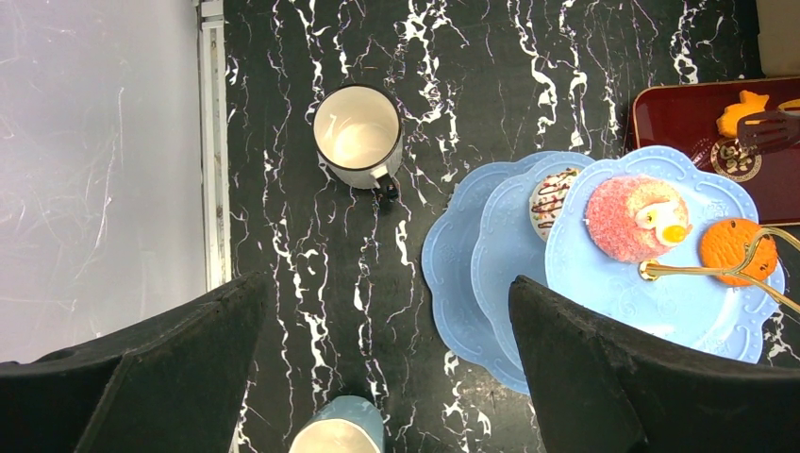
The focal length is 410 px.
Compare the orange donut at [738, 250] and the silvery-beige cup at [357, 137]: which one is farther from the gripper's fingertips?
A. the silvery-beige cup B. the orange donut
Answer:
A
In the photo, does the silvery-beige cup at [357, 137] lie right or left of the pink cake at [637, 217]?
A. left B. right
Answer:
A
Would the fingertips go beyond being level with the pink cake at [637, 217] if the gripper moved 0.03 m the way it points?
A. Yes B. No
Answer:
B
